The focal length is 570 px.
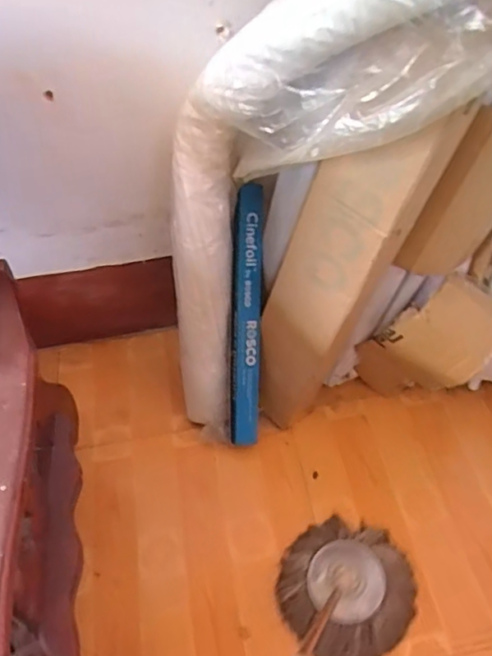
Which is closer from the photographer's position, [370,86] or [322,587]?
[370,86]

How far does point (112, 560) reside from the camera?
1.284m

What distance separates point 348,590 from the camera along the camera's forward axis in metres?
1.185

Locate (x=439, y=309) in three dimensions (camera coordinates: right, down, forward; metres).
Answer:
(0.415, -0.039, 1.227)

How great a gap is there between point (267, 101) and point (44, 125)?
1.660 feet

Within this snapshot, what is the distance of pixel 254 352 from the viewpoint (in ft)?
4.458

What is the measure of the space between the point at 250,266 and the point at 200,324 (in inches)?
7.13

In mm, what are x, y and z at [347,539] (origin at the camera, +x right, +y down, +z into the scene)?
(220, 457, 1243)

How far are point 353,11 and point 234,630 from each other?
1.147m

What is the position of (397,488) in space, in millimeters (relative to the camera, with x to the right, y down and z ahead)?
(349, 369, 1319)

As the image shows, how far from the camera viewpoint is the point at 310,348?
1256 millimetres

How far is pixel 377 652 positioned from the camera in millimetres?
1125

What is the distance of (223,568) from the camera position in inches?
49.89

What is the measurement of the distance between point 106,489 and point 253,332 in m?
0.522

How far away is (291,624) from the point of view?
116.7cm

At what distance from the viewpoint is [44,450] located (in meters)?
1.177

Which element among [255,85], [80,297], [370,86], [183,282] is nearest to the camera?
[370,86]

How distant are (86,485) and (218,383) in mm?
401

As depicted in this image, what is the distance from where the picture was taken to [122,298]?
1.558m

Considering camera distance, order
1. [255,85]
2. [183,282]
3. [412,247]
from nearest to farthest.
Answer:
[255,85] < [412,247] < [183,282]

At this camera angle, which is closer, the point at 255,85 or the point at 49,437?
the point at 255,85

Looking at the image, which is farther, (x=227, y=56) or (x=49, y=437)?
(x=49, y=437)

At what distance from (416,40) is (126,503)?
1134 mm
